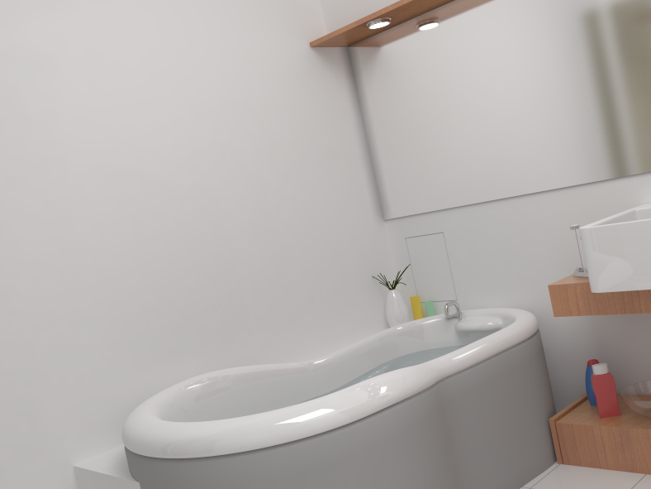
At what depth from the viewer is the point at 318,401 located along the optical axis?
79.5 inches

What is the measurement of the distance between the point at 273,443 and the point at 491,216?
5.71ft

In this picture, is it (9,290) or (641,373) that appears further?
(641,373)

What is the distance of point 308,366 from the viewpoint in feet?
9.65

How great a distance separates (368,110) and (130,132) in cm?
133

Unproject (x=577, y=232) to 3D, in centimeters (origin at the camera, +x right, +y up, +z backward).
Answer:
(103, 5, -302)

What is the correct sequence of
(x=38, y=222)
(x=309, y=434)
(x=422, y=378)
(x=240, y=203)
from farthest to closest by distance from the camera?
(x=240, y=203), (x=38, y=222), (x=422, y=378), (x=309, y=434)

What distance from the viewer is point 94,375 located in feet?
8.45

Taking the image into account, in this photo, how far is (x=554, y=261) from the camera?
312 cm

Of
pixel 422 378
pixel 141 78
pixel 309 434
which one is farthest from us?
pixel 141 78

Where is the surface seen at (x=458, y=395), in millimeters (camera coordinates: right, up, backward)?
(461, -523, -2551)

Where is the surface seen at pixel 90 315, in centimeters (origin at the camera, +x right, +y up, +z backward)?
(-84, -25, -259)

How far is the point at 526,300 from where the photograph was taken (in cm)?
325

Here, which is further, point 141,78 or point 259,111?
point 259,111

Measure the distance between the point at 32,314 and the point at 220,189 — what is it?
936mm

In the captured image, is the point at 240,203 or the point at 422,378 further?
the point at 240,203

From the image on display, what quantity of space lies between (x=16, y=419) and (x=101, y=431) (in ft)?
1.00

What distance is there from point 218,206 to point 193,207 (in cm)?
12

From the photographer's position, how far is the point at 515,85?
10.1ft

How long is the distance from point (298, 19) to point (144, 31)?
0.86 metres

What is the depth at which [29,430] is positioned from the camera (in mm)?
2397

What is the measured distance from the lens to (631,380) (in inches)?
117

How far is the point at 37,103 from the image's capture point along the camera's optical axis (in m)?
2.54
